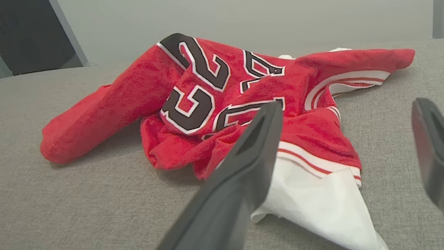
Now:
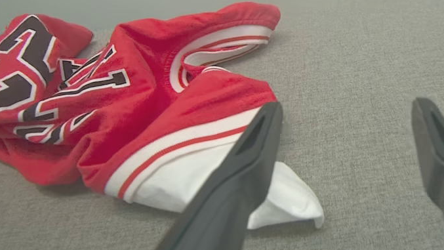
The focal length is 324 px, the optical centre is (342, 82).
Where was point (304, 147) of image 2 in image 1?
[375, 195]
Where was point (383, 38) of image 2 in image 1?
[443, 96]
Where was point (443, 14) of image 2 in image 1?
out of view
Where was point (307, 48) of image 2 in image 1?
[373, 98]
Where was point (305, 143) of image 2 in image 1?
[376, 191]
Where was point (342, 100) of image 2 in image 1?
[408, 153]
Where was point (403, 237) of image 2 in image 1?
out of view
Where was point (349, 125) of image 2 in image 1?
[415, 178]
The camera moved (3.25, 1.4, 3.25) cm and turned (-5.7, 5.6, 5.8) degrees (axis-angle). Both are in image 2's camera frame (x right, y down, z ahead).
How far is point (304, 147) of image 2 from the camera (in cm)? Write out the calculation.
In image 1: (375, 195)
Lens distortion: small
Without the rotation = (375, 195) rotated by (5.7, -5.6, -5.8) degrees = (352, 157)
Parallax in x = 352 − 304 = 48 px
Pixels from centre = 352 − 342 = 10 px
Depth = (focal length × move right − pixels from centre × move ahead) ÷ parallax = (324 × 3.25 − 10 × 3.25) ÷ 48 = (1053 − 32.5) ÷ 48 = 1020.5 ÷ 48 = 21.3 cm
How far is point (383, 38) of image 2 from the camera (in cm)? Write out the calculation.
In image 1: (443, 96)
Lens distortion: small
Without the rotation = (443, 96) rotated by (5.7, -5.6, -5.8) degrees = (409, 55)
Parallax in x = 409 − 383 = 26 px
Pixels from centre = 409 − 342 = 67 px
Depth = (focal length × move right − pixels from centre × move ahead) ÷ parallax = (324 × 3.25 − 67 × 3.25) ÷ 26 = (1053 − 217.75) ÷ 26 = 835.25 ÷ 26 = 32.1 cm
